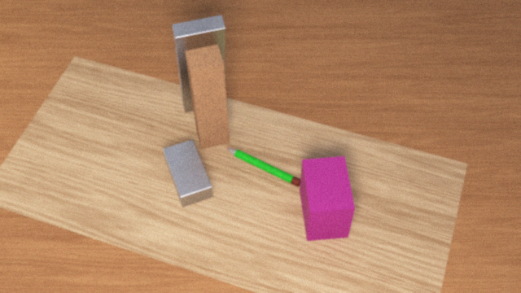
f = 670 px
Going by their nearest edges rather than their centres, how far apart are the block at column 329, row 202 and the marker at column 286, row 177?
0.4 cm
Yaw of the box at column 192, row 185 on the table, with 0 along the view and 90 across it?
21 degrees
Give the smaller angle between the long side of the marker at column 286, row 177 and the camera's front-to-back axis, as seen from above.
60 degrees
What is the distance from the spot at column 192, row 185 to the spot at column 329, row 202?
18.6 cm
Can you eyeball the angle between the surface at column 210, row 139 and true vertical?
0 degrees
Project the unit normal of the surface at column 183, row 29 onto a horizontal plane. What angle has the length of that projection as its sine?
12 degrees
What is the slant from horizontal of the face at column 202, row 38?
78 degrees
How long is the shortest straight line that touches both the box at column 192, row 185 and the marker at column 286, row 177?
4.1 cm
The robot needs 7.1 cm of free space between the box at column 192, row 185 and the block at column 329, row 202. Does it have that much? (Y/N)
Y
